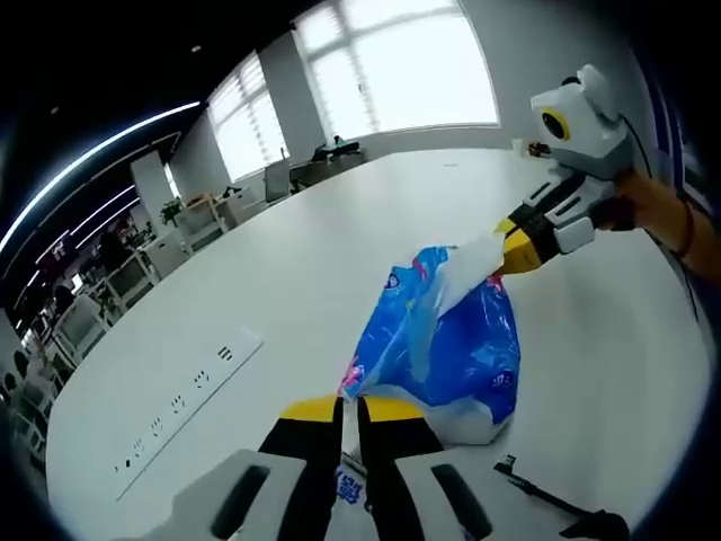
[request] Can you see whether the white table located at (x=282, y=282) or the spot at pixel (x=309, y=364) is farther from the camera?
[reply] white table located at (x=282, y=282)
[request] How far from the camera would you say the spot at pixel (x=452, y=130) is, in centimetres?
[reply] 145.8
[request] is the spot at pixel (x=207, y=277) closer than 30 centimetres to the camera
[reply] nope
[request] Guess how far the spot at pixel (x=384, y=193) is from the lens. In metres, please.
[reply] 0.612
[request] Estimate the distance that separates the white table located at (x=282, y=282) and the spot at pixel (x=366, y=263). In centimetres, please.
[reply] 12.9
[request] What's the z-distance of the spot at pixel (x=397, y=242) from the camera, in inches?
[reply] 14.0
